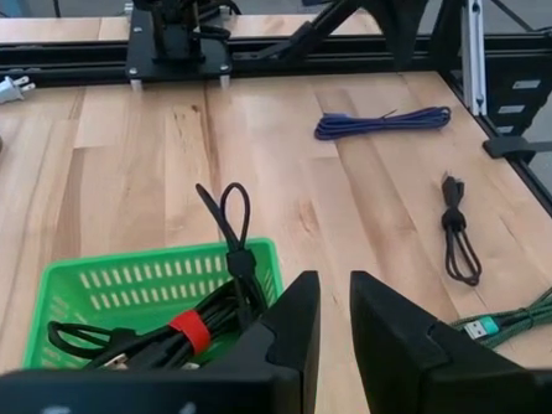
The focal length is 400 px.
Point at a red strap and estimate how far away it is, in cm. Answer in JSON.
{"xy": [188, 324], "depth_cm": 25.7}
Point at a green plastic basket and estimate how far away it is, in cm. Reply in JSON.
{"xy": [121, 290], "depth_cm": 28.8}
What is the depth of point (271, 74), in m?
0.529
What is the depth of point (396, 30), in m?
0.377
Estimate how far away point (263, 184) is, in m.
0.405
